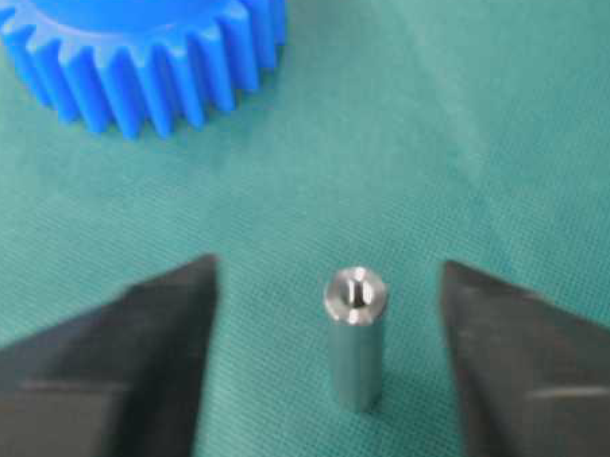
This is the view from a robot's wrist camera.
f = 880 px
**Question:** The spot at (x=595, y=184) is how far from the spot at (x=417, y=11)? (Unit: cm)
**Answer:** About 7.5 cm

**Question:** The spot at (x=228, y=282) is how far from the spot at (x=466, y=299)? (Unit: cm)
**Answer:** About 9.6 cm

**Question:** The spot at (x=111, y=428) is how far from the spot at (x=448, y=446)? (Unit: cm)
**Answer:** About 11.7 cm

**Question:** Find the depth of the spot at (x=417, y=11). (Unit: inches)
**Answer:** About 10.2 in

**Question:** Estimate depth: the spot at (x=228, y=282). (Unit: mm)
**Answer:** About 219 mm

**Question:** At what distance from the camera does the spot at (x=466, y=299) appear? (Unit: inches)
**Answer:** About 5.2 in

